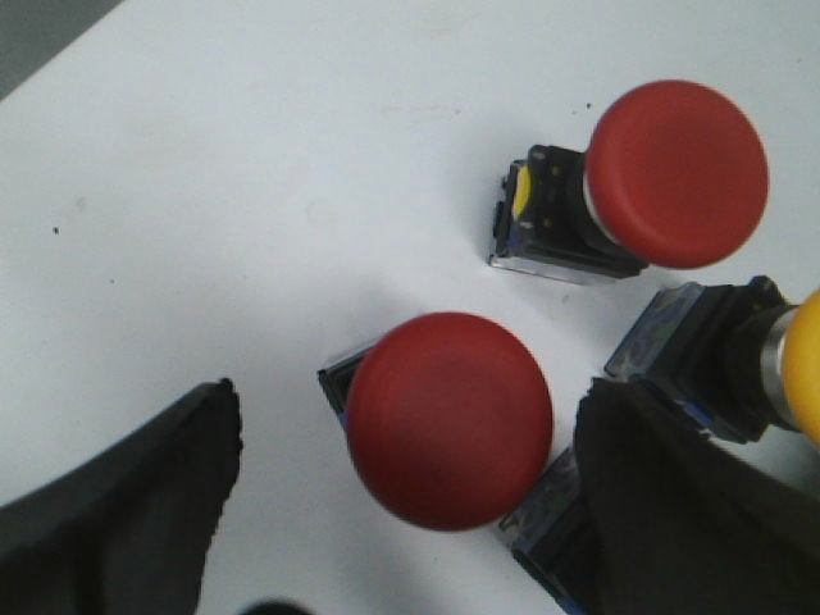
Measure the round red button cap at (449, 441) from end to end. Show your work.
Real span ≈ 3.8 cm
Edge pixels: (449, 313), (449, 529)
Apparent span = 529 - 313 = 216 px
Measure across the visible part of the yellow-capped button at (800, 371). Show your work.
Real span ≈ 2.5 cm
Edge pixels: (800, 306), (800, 428)
Apparent span = 428 - 306 = 122 px
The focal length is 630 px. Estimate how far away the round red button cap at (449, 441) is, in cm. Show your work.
Depth = focal length * real span / apparent span = 630 * 3.8 / 216 = 11.1 cm
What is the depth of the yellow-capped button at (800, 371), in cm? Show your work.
Depth = focal length * real span / apparent span = 630 * 2.5 / 122 = 12.9 cm
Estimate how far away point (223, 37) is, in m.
0.188
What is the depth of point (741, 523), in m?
0.072
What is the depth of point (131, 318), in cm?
17.6
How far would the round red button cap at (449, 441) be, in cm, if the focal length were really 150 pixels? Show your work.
Depth = focal length * real span / apparent span = 150 * 3.8 / 216 = 2.6 cm
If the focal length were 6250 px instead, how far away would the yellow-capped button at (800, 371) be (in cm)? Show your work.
Depth = focal length * real span / apparent span = 6250 * 2.5 / 122 = 128.1 cm
